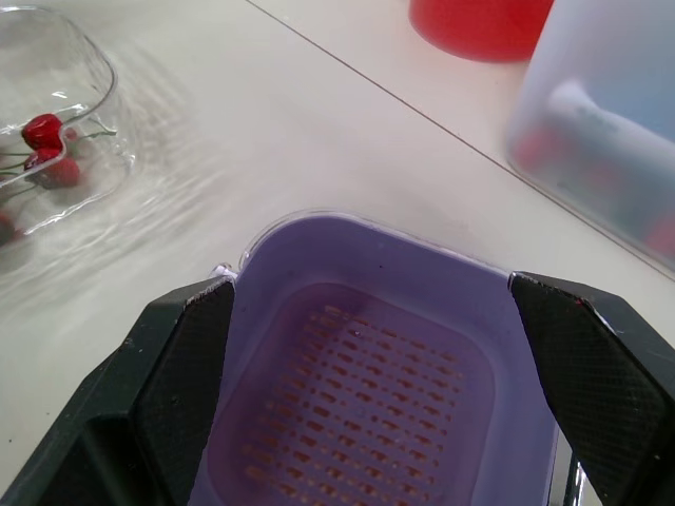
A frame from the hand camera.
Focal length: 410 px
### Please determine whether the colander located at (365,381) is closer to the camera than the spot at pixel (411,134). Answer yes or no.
Yes

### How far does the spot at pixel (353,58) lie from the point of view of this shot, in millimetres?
387

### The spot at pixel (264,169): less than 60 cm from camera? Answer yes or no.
Yes

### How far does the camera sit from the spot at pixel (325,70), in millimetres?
376

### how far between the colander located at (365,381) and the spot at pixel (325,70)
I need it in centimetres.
28.5

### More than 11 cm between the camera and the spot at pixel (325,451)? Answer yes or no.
Yes

